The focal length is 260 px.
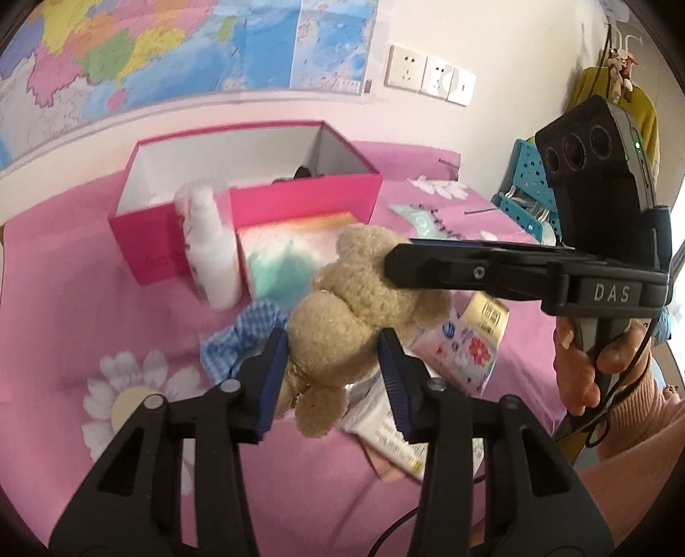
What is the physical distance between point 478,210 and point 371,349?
1.491 feet

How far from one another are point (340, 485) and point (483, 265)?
169 mm

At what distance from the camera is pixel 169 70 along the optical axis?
216mm

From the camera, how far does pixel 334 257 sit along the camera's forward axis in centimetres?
22.1

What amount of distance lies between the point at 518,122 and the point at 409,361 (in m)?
0.893

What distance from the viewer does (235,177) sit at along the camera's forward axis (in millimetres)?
359

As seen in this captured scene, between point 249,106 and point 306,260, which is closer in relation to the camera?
point 306,260

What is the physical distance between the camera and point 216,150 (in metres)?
0.310

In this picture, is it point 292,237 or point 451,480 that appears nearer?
point 451,480

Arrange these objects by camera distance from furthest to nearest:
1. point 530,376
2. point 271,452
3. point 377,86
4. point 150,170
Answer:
point 377,86 > point 150,170 > point 530,376 > point 271,452

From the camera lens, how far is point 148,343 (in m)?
0.183

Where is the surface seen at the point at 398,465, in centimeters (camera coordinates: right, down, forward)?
(4.3, 13.9, 15.6)

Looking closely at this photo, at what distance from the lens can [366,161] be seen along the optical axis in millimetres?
288

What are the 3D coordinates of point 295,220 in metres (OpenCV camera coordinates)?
(-0.046, -0.057, 0.252)

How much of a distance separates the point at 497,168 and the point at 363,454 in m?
0.881

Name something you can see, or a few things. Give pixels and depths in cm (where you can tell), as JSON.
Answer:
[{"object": "pastel tissue pack", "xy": [287, 248], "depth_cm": 21.6}, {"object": "white pump bottle", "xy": [212, 261], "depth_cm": 18.6}, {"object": "pink flowered cloth", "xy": [64, 300]}, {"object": "open pink box", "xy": [300, 199], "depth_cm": 24.2}, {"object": "blue gingham scrunchie", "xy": [240, 339], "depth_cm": 17.3}]

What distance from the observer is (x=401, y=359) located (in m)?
0.095

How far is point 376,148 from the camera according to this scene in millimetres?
461
